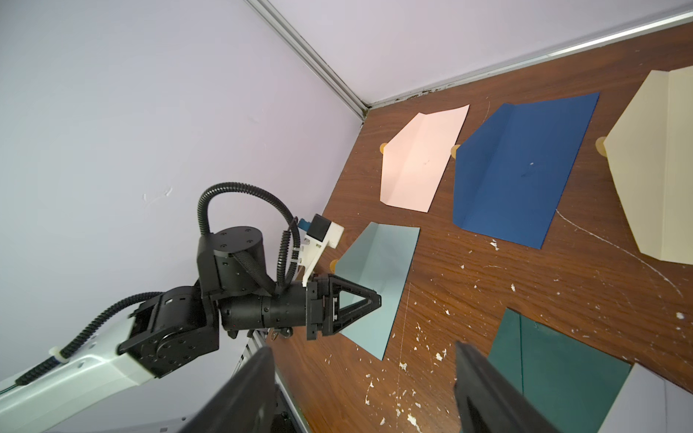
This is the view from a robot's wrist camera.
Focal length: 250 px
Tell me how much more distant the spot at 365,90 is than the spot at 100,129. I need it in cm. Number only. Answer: 25.3
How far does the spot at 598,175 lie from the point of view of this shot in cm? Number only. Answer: 30.5
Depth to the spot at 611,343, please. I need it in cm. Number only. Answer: 24.0
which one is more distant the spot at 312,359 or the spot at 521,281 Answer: spot at 312,359
